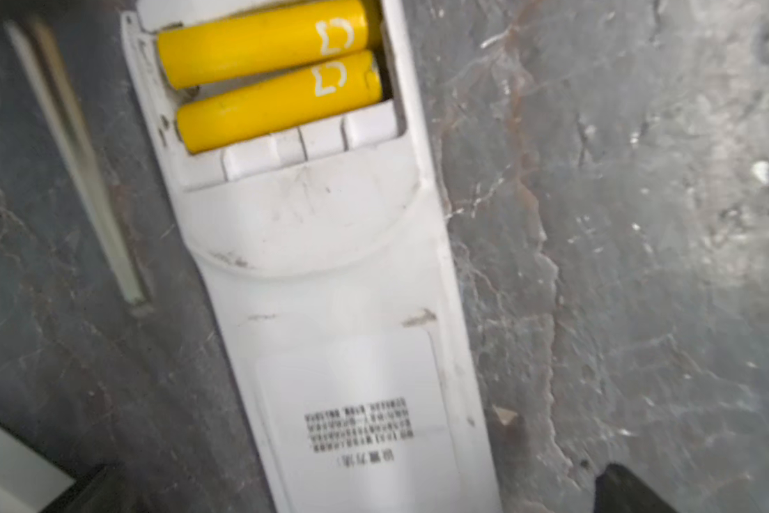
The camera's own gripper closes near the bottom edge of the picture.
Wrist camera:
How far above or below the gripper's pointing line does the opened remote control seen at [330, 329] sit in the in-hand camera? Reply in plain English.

Offset is 22 millimetres up.

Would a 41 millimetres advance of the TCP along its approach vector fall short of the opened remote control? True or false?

false

